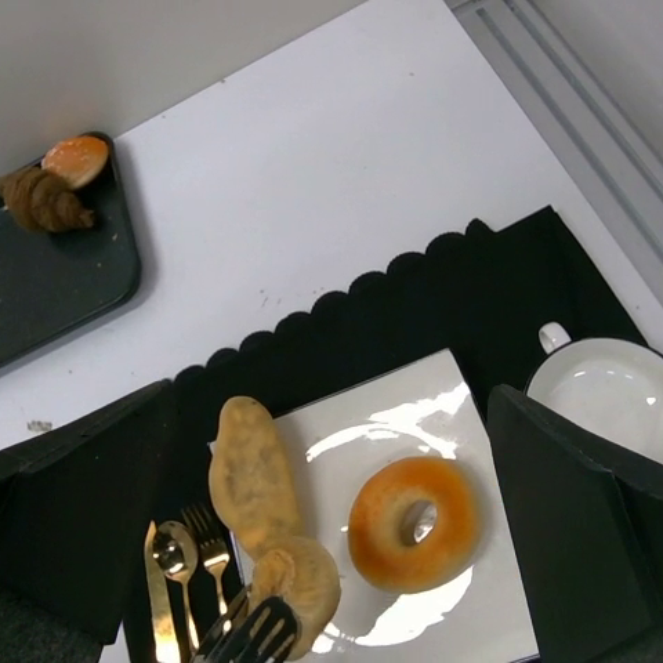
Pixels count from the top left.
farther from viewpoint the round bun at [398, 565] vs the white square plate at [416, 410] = white square plate
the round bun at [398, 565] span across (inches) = 3.5
